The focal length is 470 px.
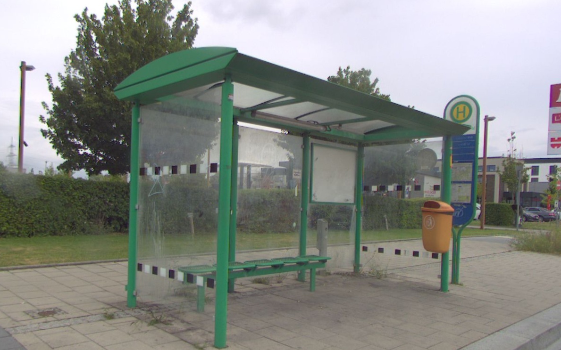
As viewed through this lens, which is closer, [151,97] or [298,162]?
[151,97]

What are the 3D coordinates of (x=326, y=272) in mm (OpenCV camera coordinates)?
(734, 1537, 7801)

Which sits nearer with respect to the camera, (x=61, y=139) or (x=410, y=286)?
(x=410, y=286)

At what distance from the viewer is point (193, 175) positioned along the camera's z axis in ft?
117

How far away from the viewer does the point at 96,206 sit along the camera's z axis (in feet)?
36.3

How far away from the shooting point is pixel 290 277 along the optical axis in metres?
7.24

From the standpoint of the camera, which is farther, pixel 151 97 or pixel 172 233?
pixel 172 233

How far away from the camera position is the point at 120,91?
16.6ft

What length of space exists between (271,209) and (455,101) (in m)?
8.47

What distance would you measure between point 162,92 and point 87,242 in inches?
220

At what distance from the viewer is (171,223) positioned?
504 inches

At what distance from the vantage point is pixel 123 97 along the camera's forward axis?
5.02 m

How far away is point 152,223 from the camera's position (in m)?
12.4

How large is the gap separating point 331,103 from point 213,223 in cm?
935

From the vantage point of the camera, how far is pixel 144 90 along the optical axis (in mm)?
4851

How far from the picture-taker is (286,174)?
6.94 m

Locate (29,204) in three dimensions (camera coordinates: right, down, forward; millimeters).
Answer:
(-5663, 622, 9895)

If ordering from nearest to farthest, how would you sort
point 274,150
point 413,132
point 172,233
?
point 274,150
point 413,132
point 172,233

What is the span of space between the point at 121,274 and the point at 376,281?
12.8 ft

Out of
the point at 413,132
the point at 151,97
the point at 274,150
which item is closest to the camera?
the point at 151,97

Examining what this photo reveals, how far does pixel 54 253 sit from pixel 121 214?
407 centimetres

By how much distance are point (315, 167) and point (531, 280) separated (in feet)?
14.1

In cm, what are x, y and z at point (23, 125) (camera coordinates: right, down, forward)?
(-952, -183, 1638)
